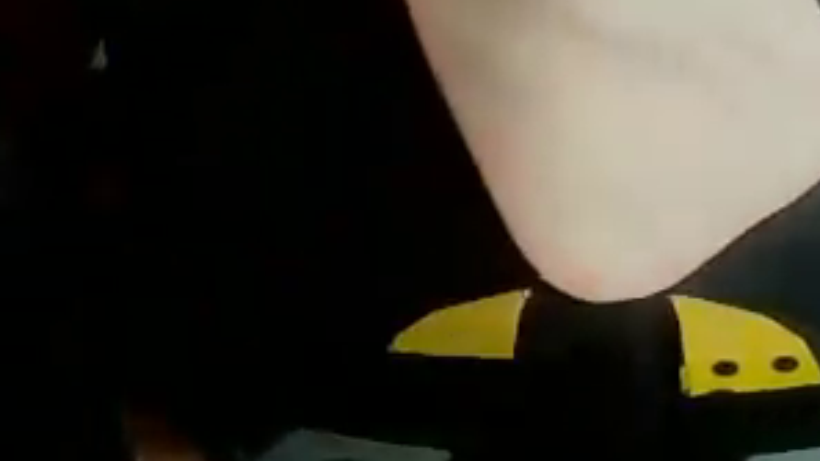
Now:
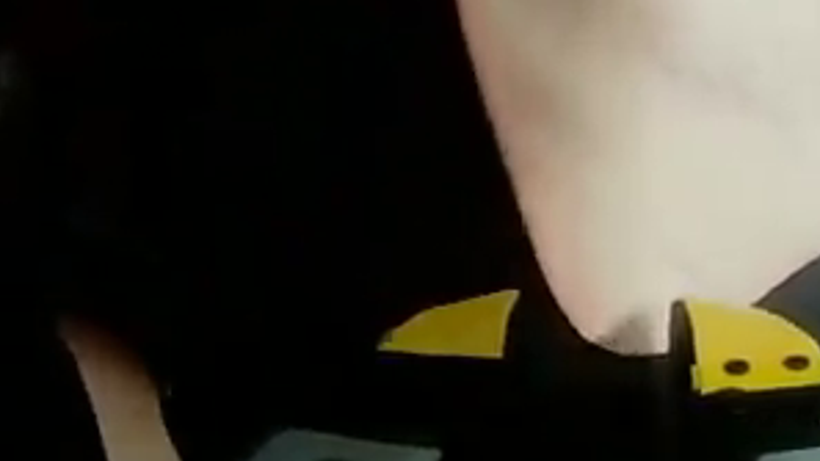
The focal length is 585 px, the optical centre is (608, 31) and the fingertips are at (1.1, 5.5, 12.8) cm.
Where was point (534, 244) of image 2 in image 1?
[511, 231]
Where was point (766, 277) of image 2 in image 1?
[722, 233]
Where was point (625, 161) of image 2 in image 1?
[584, 143]
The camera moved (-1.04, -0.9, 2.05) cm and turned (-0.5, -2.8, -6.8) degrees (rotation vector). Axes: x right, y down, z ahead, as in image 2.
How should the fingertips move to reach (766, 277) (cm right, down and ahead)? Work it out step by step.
Match in image 1: (722, 233)
Lens distortion: too large to triangulate
Depth ≈ 19.1 cm
Right of the camera ≈ 5.7 cm
Down from the camera ≈ 8.8 cm
Offset = (right, down, depth) − fingertips = (5.7, 8.8, 19.1) − (1.1, 5.5, 12.8) = (4.6, 3.3, 6.3) cm
Between the fingers? no
